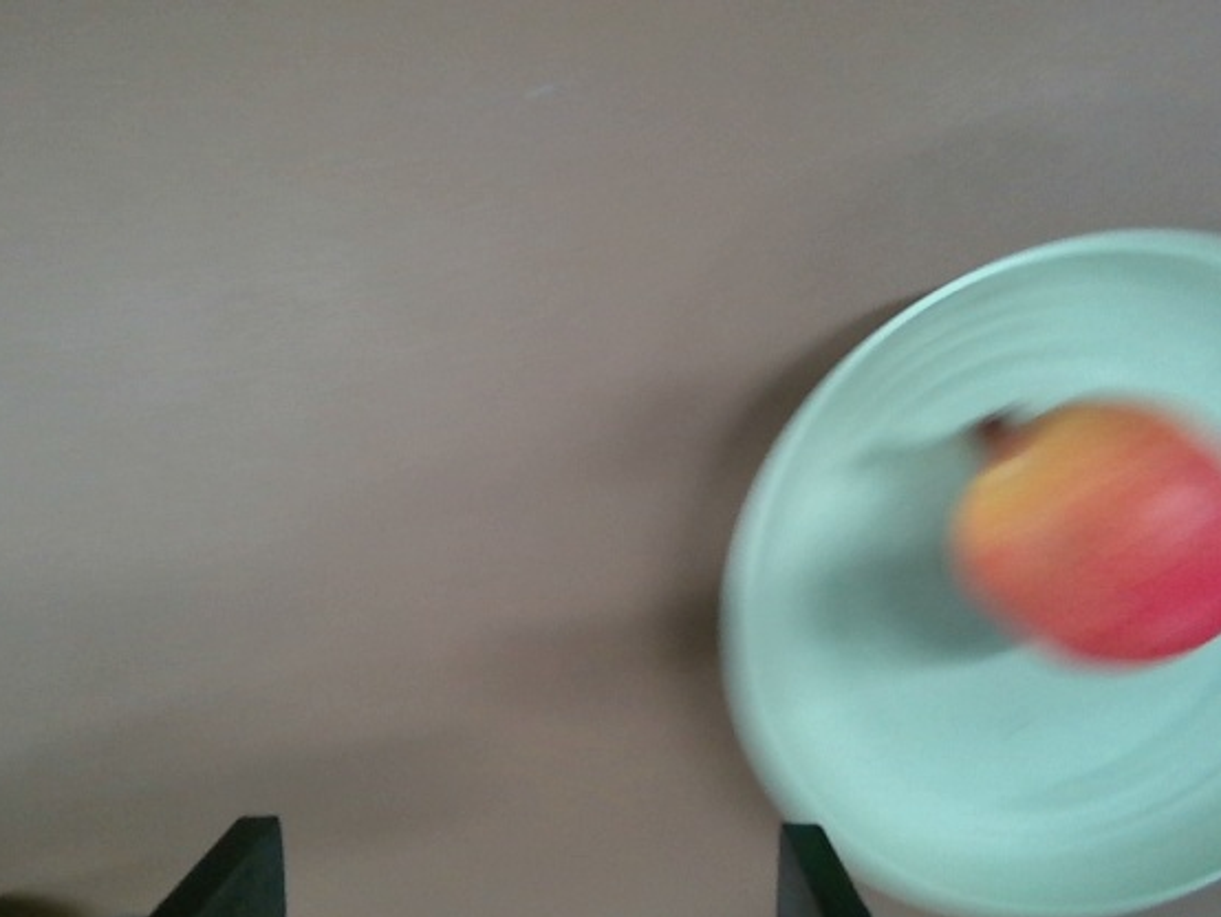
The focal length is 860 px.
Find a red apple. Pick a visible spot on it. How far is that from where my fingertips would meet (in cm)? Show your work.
Where the fingertips would meet: pixel (537, 843), depth ≈ 16.4 cm
Red apple: pixel (1114, 563), depth ≈ 22.8 cm
Ahead = object depth - fingertip depth = 22.8 - 16.4 = 6.4 cm
Right of the fingertips ≈ 15.1 cm
Down from the fingertips ≈ -5.1 cm
Straight-line distance = sqrt(ahead^2 + right^2 + down^2) = sqrt(6.4^2 + 15.1^2 + (-5.1)^2) = 17.2 cm
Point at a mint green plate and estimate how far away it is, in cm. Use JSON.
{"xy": [876, 728], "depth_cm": 29.5}
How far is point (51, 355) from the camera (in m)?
0.283
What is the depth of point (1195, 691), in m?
0.293
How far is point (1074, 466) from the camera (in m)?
0.230
